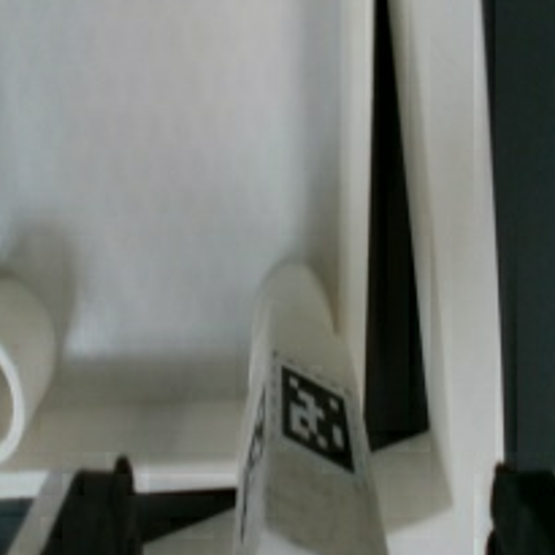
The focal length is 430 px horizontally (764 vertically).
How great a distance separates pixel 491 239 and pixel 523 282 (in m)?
0.05

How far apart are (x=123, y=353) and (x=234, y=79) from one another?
7.9 centimetres

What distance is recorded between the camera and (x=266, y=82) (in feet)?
0.51

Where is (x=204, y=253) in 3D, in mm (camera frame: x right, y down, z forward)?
(-29, -5, 170)

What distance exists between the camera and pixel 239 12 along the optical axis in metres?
0.15

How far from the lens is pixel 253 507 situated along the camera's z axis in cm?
10.5

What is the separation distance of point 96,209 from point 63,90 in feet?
0.09

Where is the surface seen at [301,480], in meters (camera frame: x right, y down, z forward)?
(0.006, 0.028, 0.103)

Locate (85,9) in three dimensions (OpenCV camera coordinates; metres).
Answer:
(-0.067, -0.052, 0.150)

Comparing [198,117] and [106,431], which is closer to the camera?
[198,117]

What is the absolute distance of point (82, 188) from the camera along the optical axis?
164 millimetres

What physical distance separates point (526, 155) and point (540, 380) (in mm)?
60

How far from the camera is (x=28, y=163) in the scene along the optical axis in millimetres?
161

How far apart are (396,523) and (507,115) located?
0.10 metres

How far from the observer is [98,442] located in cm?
17.9

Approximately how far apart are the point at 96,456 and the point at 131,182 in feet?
0.21

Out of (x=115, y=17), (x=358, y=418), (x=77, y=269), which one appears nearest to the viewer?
(x=358, y=418)

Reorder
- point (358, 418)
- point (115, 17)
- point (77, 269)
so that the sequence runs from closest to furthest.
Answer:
point (358, 418) → point (115, 17) → point (77, 269)

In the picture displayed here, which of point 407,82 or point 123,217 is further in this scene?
point 123,217

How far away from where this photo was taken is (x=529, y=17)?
0.15 m

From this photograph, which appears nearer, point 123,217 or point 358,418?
point 358,418

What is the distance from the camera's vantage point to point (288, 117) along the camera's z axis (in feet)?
0.52

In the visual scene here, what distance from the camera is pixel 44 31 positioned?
0.15 metres
